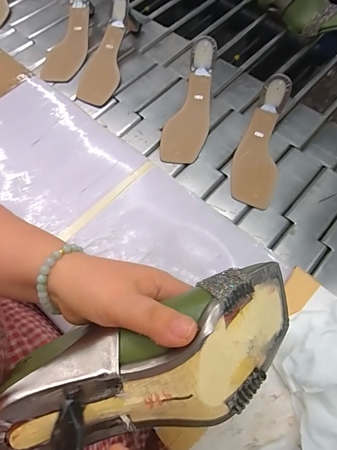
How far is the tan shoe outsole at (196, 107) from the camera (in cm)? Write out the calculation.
Opposite edges: (213, 38), (168, 163)
Physical span ~ 23.7 cm
Apparent span = sqrt((213 - 168)**2 + (163 - 38)**2) = 133 px
Focal length ~ 290 px
Depth = focal length * physical span / apparent span = 290 * 23.7 / 133 = 51.7 cm
